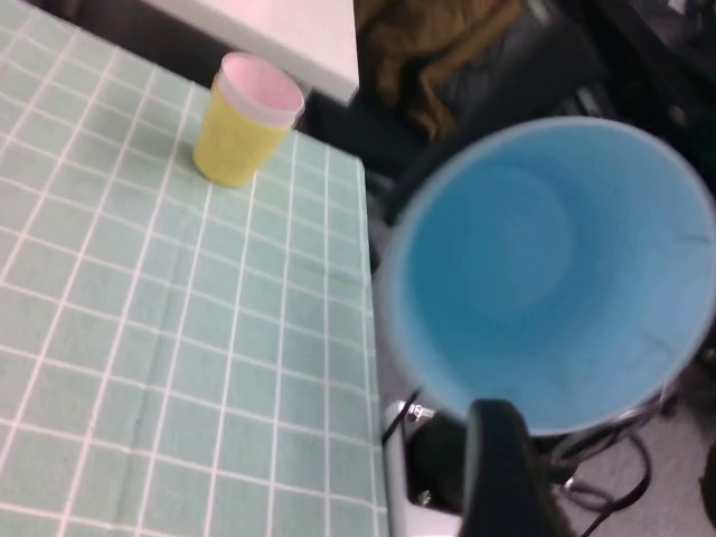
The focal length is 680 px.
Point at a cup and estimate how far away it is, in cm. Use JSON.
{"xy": [254, 109], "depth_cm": 55.6}
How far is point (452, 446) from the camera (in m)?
0.48
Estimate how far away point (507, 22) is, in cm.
169.2
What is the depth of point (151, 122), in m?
0.64
